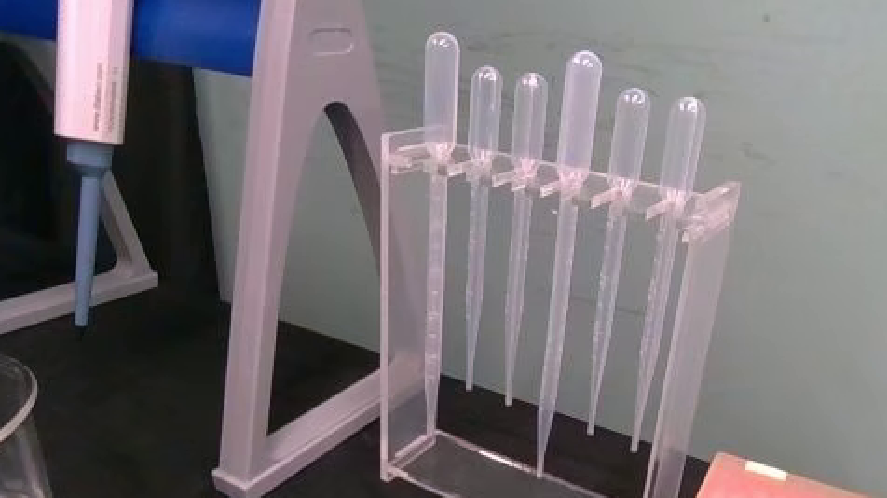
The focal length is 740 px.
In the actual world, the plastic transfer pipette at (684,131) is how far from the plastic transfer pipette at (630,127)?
About 2.3cm.
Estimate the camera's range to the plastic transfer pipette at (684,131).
About 28.0cm.
